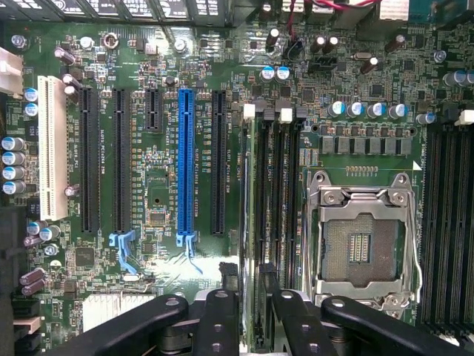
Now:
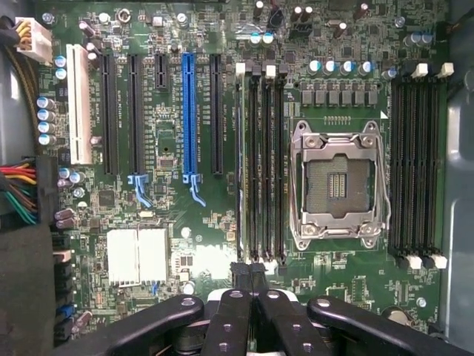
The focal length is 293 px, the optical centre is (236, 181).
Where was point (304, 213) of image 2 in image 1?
[319, 281]
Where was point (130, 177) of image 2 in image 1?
[112, 237]
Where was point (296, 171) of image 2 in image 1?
[311, 231]
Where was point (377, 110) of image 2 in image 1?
[409, 160]
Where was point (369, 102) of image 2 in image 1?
[401, 152]
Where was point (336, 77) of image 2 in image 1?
[362, 120]
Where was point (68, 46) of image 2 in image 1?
[40, 78]
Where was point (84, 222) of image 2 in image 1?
[57, 284]
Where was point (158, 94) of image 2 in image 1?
[149, 135]
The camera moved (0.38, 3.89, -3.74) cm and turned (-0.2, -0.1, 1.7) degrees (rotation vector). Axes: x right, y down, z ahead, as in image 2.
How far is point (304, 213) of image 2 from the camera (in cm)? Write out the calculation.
In image 1: (319, 281)
Lens distortion: small
Corrected for the turn = (319, 281) rotated by (0.2, 0.1, -1.7) degrees = (322, 277)
Parallax in y = 277 - 213 = 64 px
Pixels from centre = 277 - 181 = 96 px
Depth = (focal length × move down - pixels from centre × move ahead) / parallax = (293 × 3.89 - 96 × (-3.74)) / 64 = (1139.77 - (-359.04)) / 64 = 1498.81 / 64 = 23.4 cm
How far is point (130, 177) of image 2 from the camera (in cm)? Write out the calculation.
In image 1: (112, 237)
Lens distortion: small
Corrected for the turn = (112, 237) rotated by (0.2, 0.1, -1.7) degrees = (114, 240)
Parallax in y = 240 - 177 = 63 px
Pixels from centre = 240 - 181 = 59 px
Depth = (focal length × move down - pixels from centre × move ahead) / parallax = (293 × 3.89 - 59 × (-3.74)) / 63 = (1139.77 - (-220.66)) / 63 = 1360.43 / 63 = 21.6 cm
